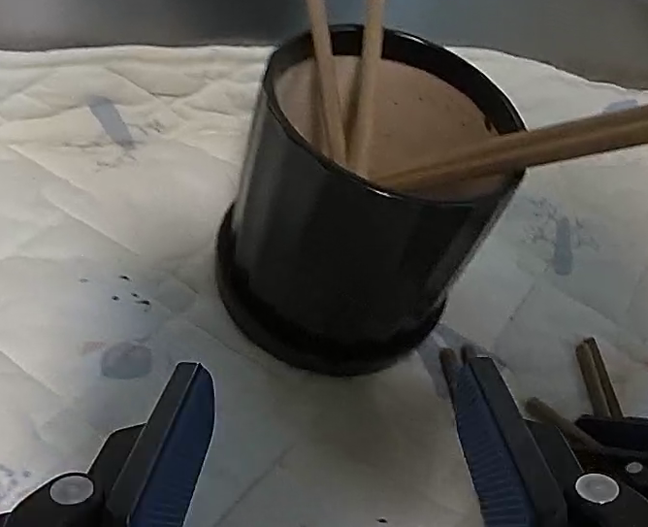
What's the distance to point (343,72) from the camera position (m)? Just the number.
0.241
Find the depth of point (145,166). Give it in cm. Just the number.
30.7
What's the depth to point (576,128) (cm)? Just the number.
18.7
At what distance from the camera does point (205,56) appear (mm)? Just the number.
308
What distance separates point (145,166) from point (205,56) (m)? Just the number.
0.068
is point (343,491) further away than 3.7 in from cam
Yes.
